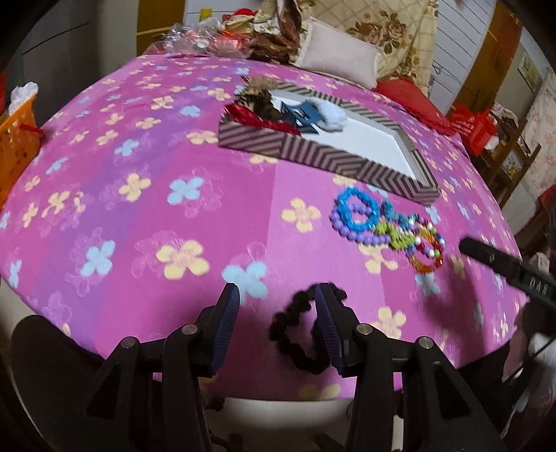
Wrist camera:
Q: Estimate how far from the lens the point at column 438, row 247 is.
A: 0.224m
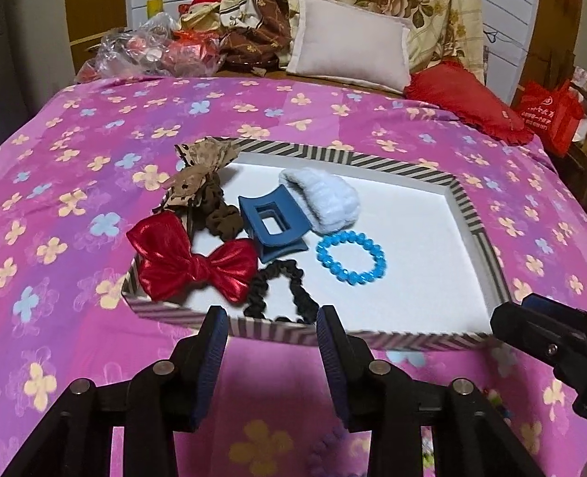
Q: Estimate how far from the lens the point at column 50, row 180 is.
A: 0.303m
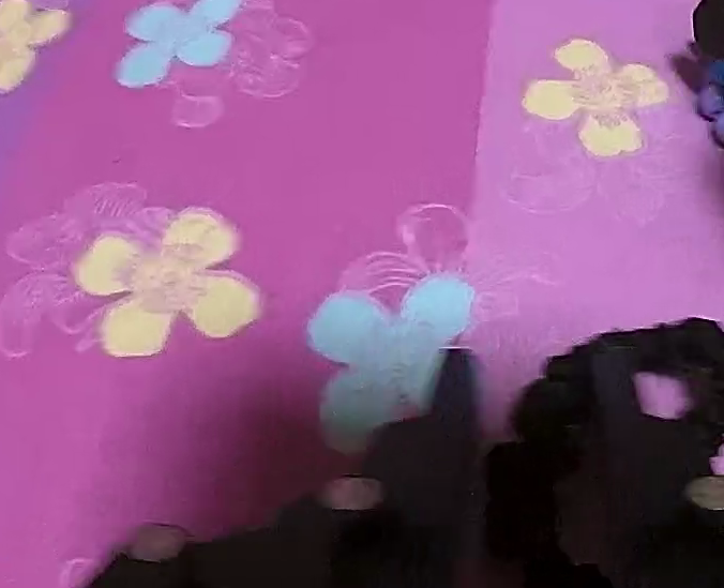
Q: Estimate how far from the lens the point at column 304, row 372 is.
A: 0.137m
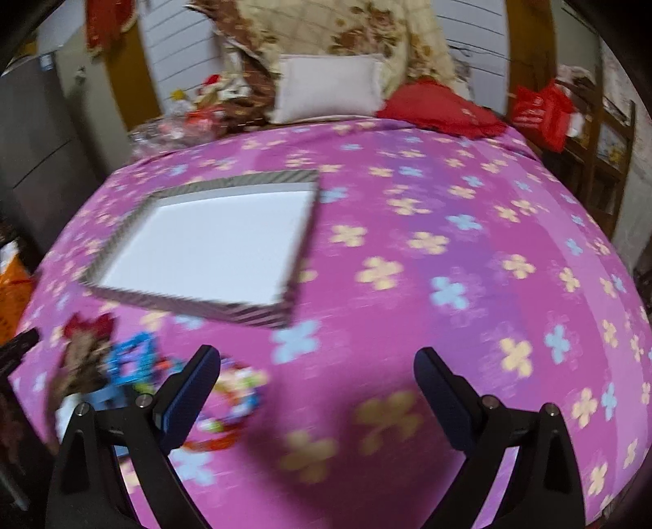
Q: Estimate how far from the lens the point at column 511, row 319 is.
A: 0.177m
